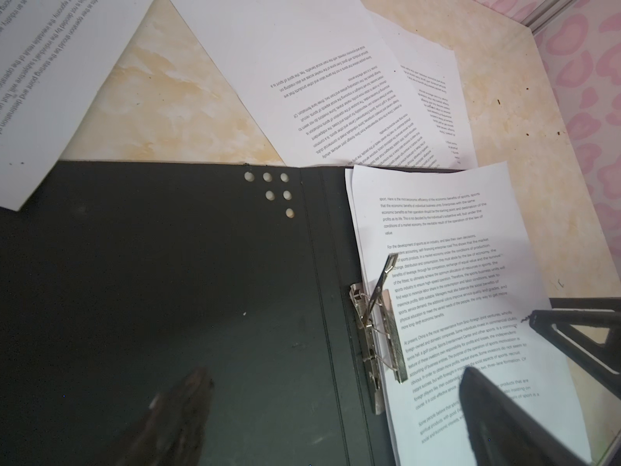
(1) A hand reaching in from which edge of the photo is less likely to knock the black folder, right or left?
Solution: Right
(2) Does the left half of the photo contain less or more of the black folder than the right half?
Solution: More
